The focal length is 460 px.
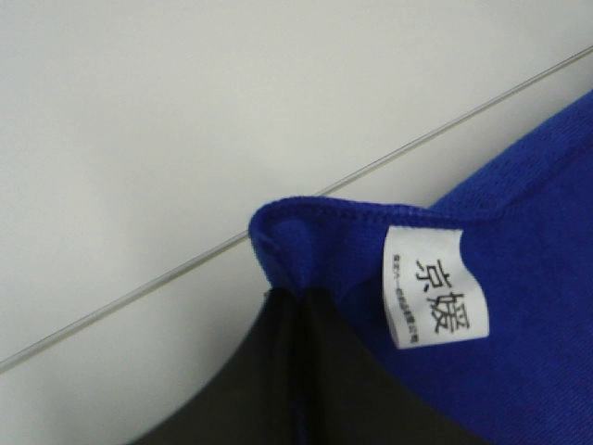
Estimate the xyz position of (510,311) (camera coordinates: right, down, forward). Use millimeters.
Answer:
(89, 45, 189)

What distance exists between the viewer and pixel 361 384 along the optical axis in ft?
0.246

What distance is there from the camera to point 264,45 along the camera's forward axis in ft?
0.899

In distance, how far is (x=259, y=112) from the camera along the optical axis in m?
0.247

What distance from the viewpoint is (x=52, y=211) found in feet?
0.699

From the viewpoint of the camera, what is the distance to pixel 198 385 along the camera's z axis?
0.175 metres

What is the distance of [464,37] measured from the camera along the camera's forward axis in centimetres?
28.1

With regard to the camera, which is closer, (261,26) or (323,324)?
(323,324)

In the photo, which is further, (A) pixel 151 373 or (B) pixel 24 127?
(B) pixel 24 127

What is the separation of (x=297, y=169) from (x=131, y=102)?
0.327ft

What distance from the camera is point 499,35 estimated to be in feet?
0.927

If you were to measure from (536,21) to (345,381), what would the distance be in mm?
295

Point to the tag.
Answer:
(427, 285)

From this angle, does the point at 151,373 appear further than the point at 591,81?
No

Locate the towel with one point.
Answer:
(347,250)

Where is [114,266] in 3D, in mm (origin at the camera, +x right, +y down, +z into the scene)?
(-78, 28, 200)

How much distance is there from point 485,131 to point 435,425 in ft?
0.685

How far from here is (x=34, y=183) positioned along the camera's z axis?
0.221 m

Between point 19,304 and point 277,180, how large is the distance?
0.122m
